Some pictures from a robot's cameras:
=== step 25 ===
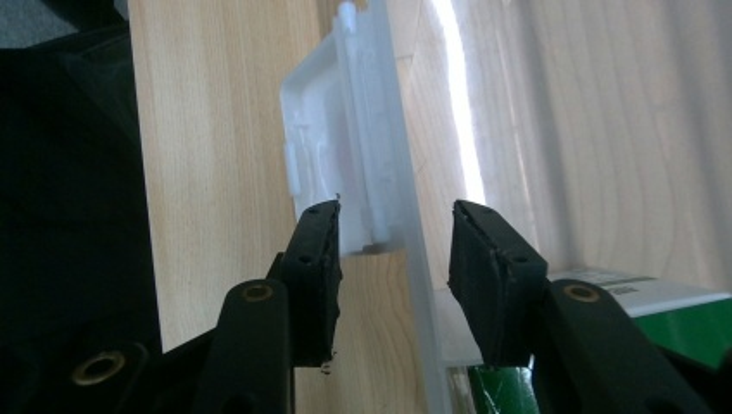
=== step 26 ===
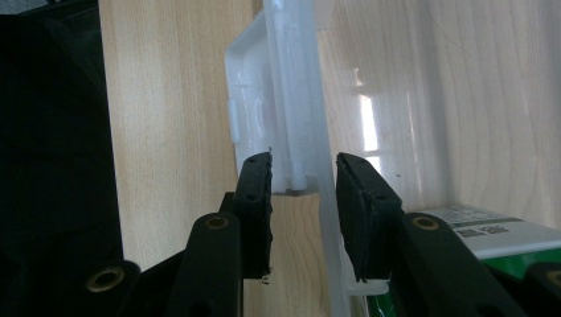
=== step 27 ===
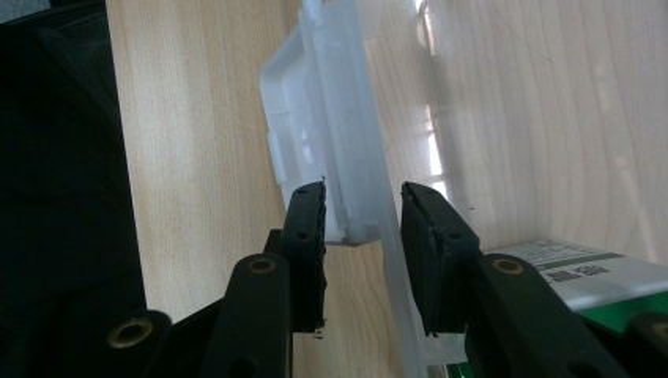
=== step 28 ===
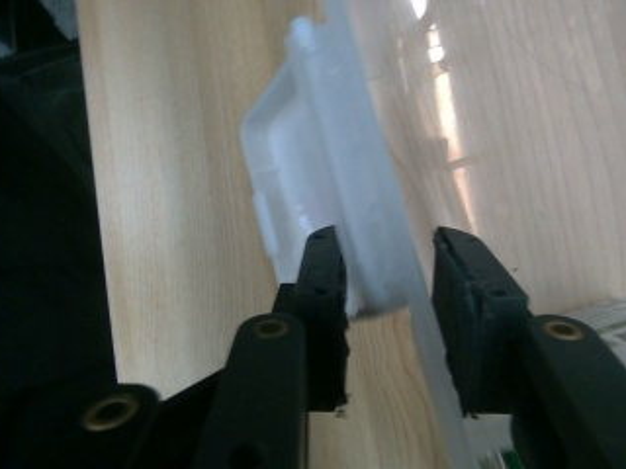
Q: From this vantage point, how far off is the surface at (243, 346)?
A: 6.6 centimetres
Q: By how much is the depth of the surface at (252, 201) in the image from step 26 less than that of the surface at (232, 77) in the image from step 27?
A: 10.7 centimetres
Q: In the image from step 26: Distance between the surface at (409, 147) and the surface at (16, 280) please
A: 27.3 centimetres
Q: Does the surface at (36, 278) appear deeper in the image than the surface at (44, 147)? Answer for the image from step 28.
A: no
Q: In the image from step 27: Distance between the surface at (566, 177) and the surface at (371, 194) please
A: 13.9 centimetres
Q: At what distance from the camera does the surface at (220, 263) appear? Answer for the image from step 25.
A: 19.1 centimetres
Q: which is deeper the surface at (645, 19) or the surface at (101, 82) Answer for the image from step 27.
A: the surface at (101, 82)
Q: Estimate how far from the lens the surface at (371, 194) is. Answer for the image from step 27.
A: 8.6 centimetres
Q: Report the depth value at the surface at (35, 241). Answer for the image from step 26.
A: 20.0 centimetres
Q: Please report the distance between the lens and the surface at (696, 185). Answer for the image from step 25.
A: 17.9 centimetres
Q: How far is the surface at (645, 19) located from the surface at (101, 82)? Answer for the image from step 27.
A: 34.3 centimetres
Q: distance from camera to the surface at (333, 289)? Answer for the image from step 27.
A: 17.8 centimetres
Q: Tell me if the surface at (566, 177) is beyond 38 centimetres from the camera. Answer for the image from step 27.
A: no
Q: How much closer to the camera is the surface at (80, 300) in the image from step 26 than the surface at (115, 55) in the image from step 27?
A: 13.4 centimetres
